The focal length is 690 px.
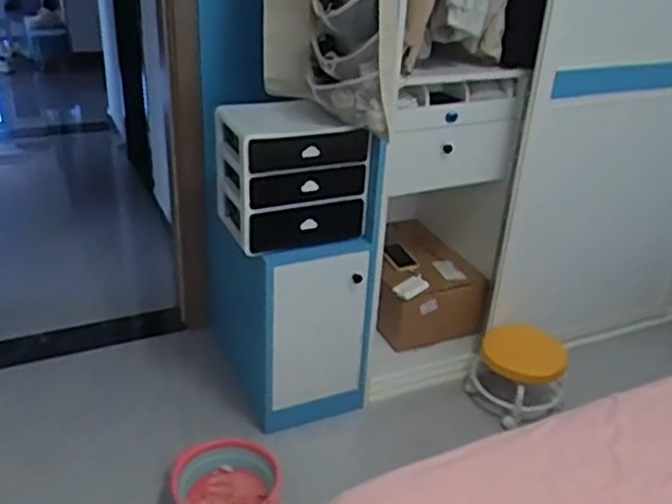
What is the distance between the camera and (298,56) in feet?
5.596

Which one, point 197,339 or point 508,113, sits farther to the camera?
point 197,339

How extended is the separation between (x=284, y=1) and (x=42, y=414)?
1359 millimetres

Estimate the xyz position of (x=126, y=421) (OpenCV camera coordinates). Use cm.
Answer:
(-61.4, 49.8, 201.9)

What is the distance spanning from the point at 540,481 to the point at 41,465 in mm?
1384

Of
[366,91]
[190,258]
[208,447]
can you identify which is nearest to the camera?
[366,91]

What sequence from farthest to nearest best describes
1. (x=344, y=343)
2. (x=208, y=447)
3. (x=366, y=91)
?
(x=344, y=343) → (x=208, y=447) → (x=366, y=91)

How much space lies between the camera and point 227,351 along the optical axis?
7.243ft

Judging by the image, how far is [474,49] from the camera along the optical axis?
189.2 cm

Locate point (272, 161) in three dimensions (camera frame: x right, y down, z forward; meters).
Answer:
(-0.153, -0.217, 1.654)

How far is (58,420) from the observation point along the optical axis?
200.9cm

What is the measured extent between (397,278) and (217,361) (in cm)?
64.2

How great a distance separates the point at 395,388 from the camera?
2136 millimetres

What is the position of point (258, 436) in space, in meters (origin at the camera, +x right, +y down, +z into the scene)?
(-0.228, 0.543, 2.025)

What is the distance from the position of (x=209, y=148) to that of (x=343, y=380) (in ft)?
2.647

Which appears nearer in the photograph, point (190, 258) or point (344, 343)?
point (344, 343)

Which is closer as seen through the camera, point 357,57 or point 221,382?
point 357,57

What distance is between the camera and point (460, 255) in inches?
94.89

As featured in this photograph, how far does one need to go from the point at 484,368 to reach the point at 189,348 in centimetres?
97.0

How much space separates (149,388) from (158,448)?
0.264m

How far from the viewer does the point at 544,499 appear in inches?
42.10

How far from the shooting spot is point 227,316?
2114 millimetres

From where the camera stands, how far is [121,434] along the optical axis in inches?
78.10
